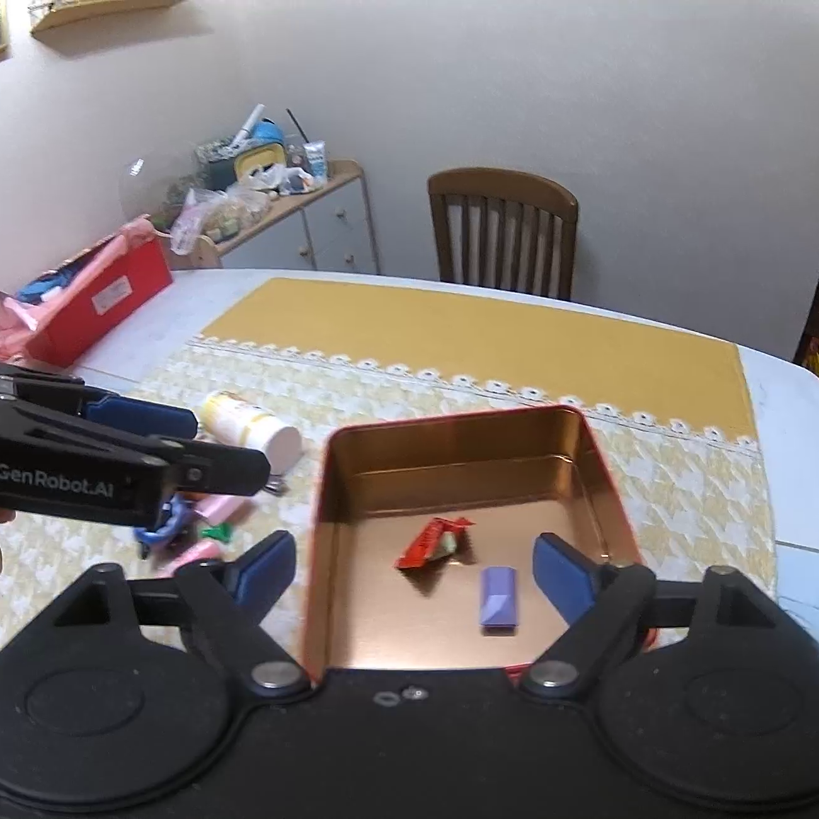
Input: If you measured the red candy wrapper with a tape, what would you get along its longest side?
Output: The longest side of the red candy wrapper is approximately 4.5 centimetres.
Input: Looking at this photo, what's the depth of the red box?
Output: The distance from the camera to the red box comes out to 62.3 centimetres.
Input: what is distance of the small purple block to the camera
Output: In camera coordinates, the small purple block has a depth of 26.0 centimetres.
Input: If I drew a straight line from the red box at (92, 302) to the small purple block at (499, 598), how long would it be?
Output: The distance of the red box from the small purple block is about 76.0 centimetres.
